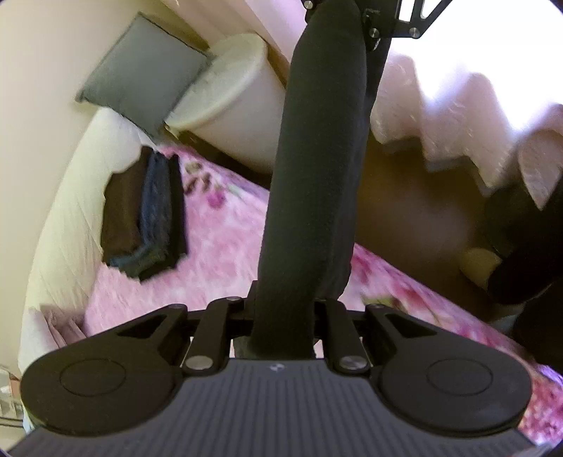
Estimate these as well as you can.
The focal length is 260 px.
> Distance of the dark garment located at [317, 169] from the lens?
9.3 cm
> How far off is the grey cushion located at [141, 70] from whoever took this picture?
75.2 cm
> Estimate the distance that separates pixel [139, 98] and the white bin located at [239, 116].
41.6 cm
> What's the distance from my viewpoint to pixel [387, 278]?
38.8 cm
